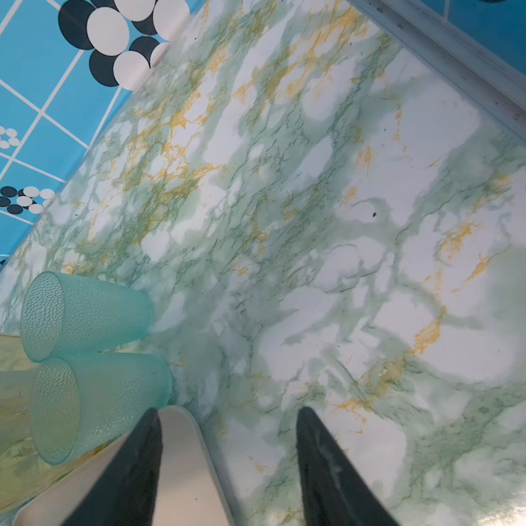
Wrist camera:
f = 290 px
Input: Need to know: does aligning with the frosted tumbler located at (82, 314) require a leftward move of the jaws?
a. No
b. Yes
Output: b.
Input: How much does the wrist need to advance for the fingertips to be even with the frosted tumbler located at (82, 314)?
a. 3.9 inches
b. 6.3 inches
c. 10.3 inches
Output: b.
